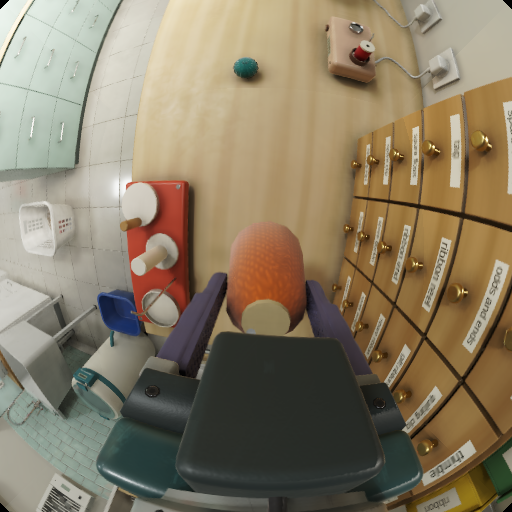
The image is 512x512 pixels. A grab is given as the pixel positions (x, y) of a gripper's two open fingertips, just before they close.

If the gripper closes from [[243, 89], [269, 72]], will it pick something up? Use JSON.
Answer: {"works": false, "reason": "slips"}

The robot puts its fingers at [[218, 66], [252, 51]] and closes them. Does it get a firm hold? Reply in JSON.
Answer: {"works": false, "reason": "misses"}

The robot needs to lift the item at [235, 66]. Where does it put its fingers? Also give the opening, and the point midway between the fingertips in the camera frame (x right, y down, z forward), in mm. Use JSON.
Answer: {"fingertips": [[229, 74], [263, 69]], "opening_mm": 66, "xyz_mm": [-18, -347, 299]}

